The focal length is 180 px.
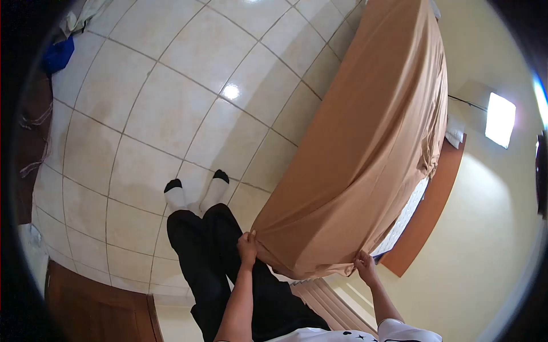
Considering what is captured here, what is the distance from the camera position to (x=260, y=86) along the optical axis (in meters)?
0.705

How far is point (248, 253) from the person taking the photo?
46.9 centimetres

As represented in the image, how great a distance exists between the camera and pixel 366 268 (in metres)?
0.414

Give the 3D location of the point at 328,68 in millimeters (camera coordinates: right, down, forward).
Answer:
(265, -597, 838)

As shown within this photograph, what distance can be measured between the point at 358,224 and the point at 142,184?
0.829 metres

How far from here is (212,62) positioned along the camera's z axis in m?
0.539

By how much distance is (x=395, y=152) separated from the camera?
428 millimetres

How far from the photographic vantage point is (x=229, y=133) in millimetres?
724

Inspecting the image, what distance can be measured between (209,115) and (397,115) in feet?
2.174

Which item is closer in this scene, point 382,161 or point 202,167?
point 382,161

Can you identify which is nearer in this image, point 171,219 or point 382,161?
point 382,161

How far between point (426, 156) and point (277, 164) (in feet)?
2.981

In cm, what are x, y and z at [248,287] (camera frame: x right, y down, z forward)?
(-8.4, 28.9, 37.6)

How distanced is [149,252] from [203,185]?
52.8 cm

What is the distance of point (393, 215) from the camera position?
0.693 meters

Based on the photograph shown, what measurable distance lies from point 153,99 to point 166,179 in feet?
1.105

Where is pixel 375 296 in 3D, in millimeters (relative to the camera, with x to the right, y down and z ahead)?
(271, 351, 362)

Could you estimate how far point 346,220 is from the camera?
0.433 m

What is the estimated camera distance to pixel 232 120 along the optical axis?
2.302ft

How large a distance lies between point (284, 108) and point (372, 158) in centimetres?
52.8
